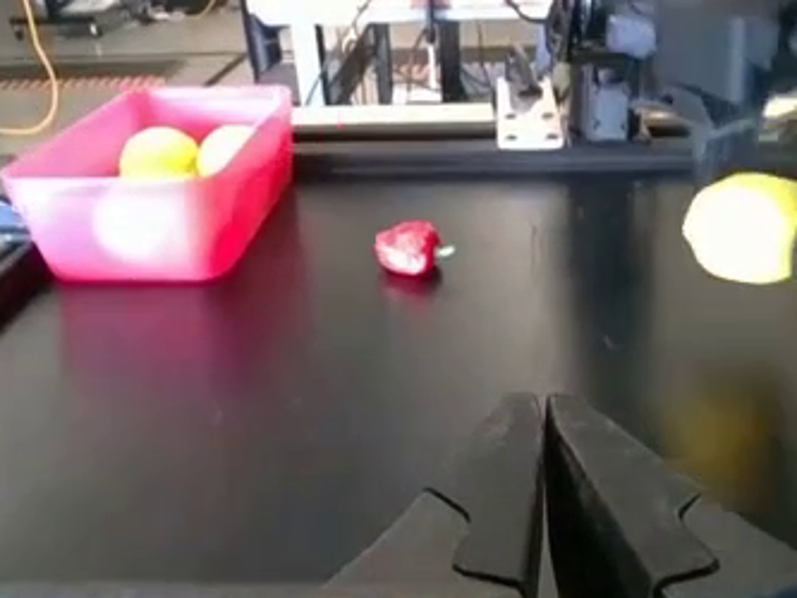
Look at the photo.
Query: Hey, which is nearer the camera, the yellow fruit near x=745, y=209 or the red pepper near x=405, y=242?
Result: yellow fruit
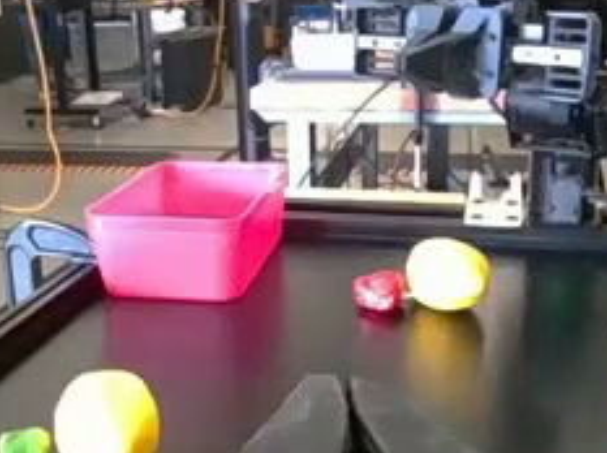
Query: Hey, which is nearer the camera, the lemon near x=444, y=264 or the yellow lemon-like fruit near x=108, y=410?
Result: yellow lemon-like fruit
